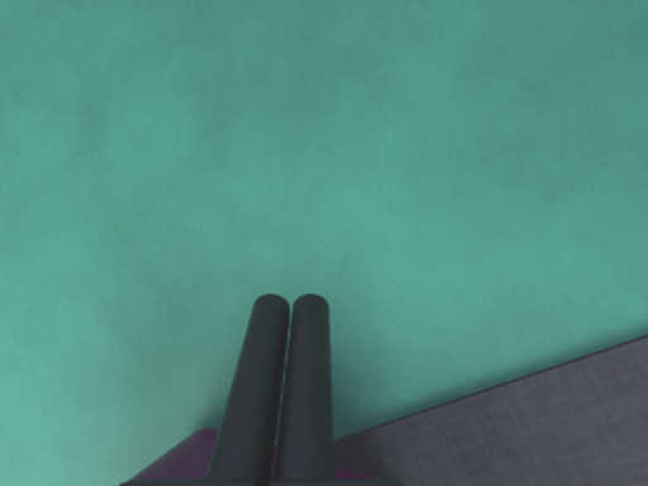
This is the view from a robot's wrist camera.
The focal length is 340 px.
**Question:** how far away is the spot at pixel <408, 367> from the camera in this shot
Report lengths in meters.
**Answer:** 0.156 m.

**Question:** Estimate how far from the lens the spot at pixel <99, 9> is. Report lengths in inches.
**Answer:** 8.6 in.

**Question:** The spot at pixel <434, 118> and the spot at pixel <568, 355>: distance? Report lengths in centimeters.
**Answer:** 11.9 cm.

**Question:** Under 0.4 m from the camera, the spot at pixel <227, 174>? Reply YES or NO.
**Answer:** YES.

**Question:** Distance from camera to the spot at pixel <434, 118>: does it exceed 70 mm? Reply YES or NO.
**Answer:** YES.

